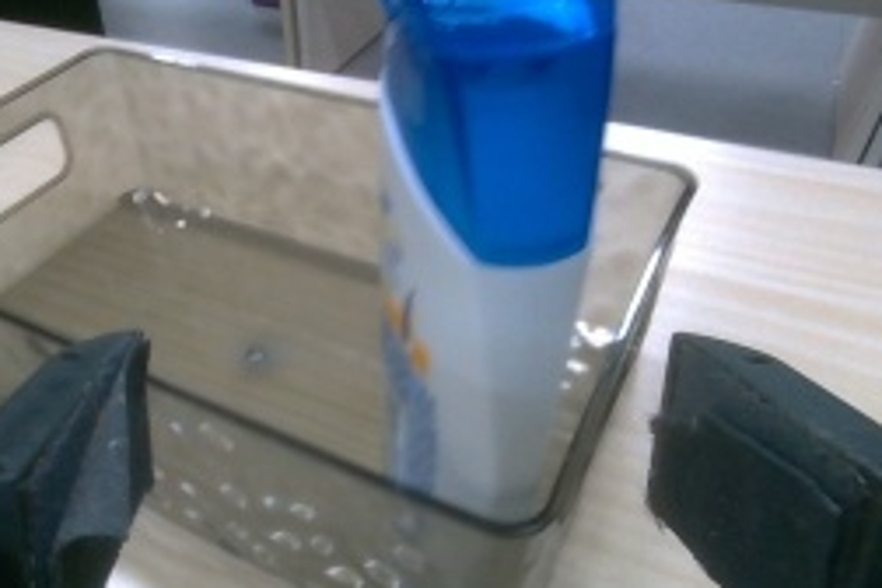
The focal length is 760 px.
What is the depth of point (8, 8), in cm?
138.6
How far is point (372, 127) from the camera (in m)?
0.308
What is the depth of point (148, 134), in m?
0.367
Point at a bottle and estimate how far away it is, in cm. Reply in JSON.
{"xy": [484, 222], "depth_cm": 11.8}
